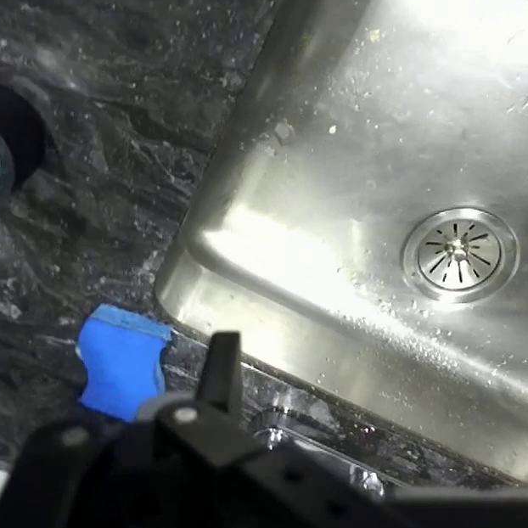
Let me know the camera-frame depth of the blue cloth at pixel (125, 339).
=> around 53.2 centimeters
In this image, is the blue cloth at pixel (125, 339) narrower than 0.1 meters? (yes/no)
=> yes
